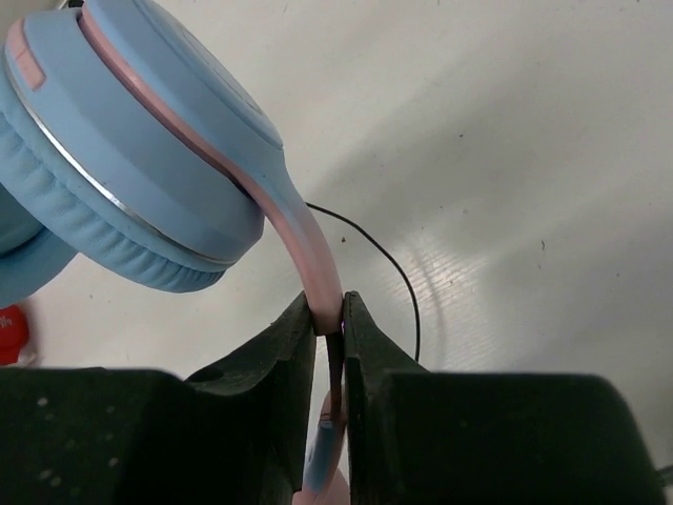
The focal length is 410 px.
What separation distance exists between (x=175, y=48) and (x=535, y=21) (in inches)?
10.57

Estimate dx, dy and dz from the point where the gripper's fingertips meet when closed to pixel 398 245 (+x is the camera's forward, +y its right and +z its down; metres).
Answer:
(0.171, 0.046, -0.022)

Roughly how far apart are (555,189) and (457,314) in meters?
0.11

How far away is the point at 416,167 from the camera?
31.5 centimetres

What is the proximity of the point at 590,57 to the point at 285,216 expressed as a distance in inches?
10.06

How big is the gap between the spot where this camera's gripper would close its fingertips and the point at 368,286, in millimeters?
182

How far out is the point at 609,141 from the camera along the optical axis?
259mm

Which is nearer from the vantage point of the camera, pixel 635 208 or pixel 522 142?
pixel 635 208

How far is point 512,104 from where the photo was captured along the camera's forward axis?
28.5 cm

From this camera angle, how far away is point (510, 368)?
11.08 inches

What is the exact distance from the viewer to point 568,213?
0.27m

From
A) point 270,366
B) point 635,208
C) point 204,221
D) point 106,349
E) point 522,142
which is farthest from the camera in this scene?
point 106,349

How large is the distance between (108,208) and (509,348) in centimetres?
26.2

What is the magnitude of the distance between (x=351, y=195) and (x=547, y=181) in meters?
0.14

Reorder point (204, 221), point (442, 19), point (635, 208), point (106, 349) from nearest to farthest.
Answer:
point (204, 221) < point (635, 208) < point (442, 19) < point (106, 349)

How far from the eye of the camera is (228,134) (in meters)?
0.11

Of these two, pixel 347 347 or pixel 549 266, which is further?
pixel 549 266

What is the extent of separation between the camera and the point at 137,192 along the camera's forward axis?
0.315 ft

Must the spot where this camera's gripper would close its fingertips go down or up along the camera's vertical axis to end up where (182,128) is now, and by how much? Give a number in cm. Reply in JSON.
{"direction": "up", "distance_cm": 4.9}

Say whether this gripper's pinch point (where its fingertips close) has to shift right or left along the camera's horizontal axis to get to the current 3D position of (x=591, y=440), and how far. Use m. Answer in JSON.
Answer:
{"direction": "right", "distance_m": 0.024}

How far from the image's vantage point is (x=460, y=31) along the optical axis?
302 mm

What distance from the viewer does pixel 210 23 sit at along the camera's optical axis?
1.356 feet

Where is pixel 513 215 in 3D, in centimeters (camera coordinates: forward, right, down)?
(28.3, 11.5, -2.4)

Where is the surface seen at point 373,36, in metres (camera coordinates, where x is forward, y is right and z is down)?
(0.333, 0.023, -0.173)

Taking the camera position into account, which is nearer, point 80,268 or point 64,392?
point 64,392

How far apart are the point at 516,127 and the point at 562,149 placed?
0.109 feet

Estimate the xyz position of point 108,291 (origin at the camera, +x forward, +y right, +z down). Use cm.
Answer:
(47.3, -27.4, 4.9)
